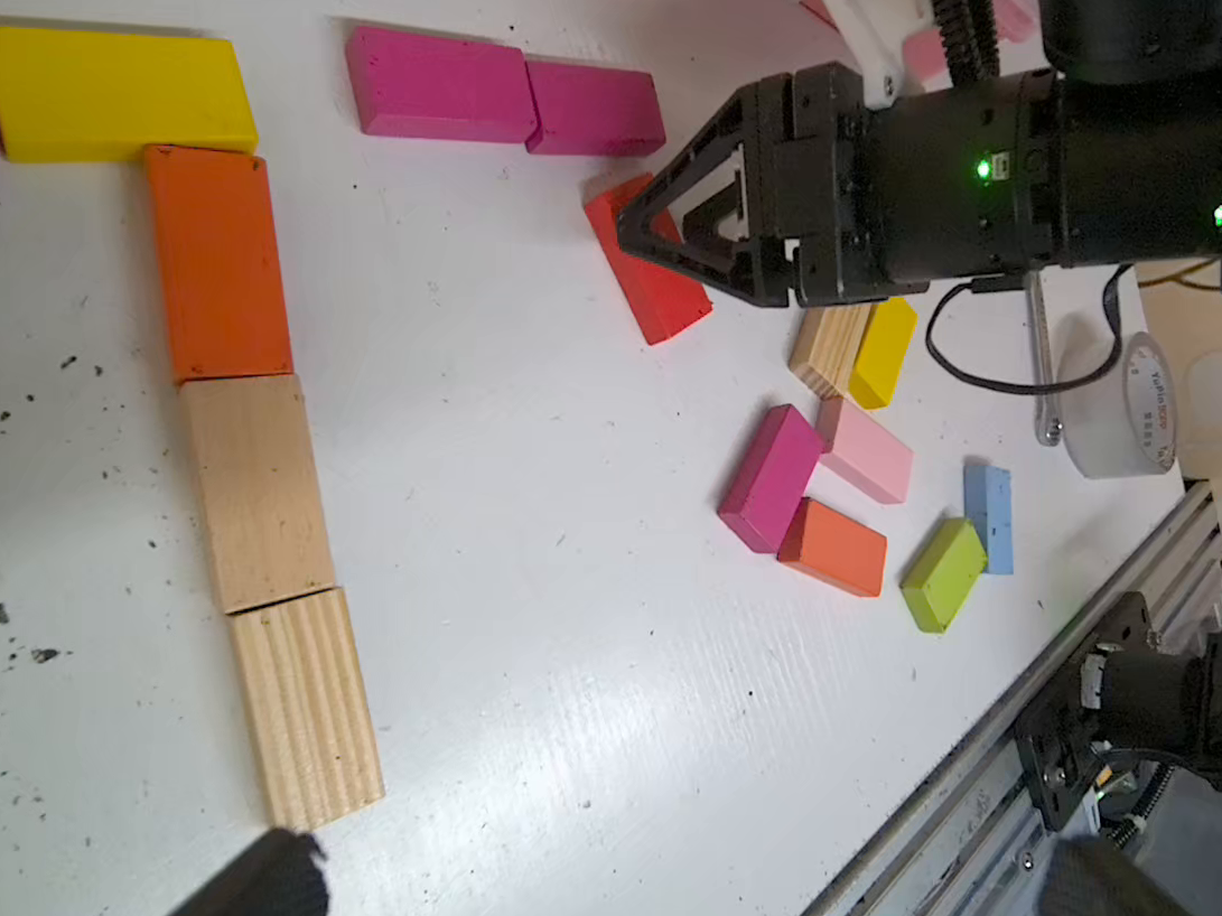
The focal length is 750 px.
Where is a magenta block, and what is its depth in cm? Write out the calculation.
Position in the image: (597, 109)
Edges: (594, 154), (596, 68)
Span in pixels = √((596 − 594)² + (154 − 68)²) = 86 px
True span ≈ 3.2 cm
Depth = focal length × true span / span in pixels = 750 × 3.2 / 86 = 27.9 cm
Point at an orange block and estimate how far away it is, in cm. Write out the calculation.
Position in the image: (216, 244)
Edges: (203, 149), (234, 376)
Span in pixels = √((234 − 203)² + (376 − 149)²) = 229 px
True span ≈ 6.0 cm
Depth = focal length × true span / span in pixels = 750 × 6.0 / 229 = 19.7 cm
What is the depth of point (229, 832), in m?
0.207
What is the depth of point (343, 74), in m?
0.250
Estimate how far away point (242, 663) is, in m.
0.203
